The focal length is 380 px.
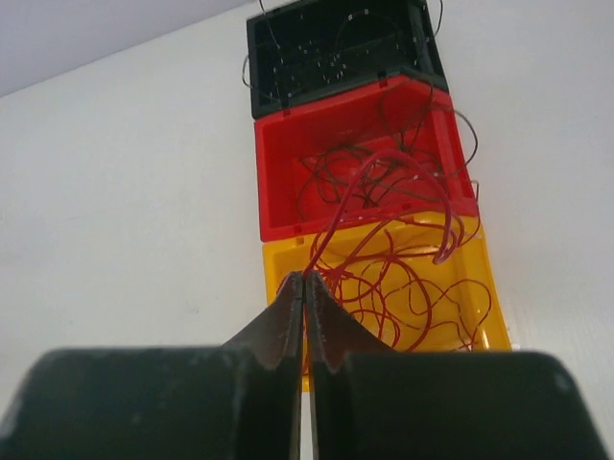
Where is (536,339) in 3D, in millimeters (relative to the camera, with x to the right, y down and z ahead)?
(186, 85, 302)

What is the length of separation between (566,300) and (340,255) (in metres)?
0.188

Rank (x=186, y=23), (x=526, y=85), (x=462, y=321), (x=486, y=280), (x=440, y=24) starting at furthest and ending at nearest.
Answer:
1. (x=186, y=23)
2. (x=440, y=24)
3. (x=526, y=85)
4. (x=462, y=321)
5. (x=486, y=280)

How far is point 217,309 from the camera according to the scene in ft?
1.325

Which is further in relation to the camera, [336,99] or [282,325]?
[336,99]

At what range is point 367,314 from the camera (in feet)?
1.138

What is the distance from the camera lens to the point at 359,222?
0.294 meters

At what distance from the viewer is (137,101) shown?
1.714ft

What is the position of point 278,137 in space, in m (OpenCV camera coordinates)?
(-0.028, -0.093, 0.356)

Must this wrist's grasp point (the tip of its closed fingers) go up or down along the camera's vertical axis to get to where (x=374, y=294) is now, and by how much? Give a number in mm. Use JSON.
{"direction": "down", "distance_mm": 38}

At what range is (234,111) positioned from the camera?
461mm

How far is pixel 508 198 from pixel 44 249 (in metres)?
0.576

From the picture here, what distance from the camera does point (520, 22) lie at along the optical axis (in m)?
0.371

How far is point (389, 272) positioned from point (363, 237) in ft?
0.230

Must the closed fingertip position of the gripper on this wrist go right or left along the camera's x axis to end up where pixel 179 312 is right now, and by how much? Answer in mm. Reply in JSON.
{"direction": "left", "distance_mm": 142}

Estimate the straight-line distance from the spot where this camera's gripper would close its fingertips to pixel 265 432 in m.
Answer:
0.100

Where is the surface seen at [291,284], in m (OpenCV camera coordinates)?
(-0.006, 0.017, 0.128)

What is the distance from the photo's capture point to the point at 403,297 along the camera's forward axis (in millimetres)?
340

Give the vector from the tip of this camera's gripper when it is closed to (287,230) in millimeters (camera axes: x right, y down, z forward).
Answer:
(-16, -21, 162)

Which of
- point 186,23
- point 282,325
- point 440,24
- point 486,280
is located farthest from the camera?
point 186,23

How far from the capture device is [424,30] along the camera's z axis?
35.4cm

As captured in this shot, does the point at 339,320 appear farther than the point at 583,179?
No

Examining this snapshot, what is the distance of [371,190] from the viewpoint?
372 mm

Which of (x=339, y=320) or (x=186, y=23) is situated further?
(x=186, y=23)

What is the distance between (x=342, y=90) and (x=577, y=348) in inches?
11.23

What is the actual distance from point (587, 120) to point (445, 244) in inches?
7.01

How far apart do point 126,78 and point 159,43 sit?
7.0 centimetres
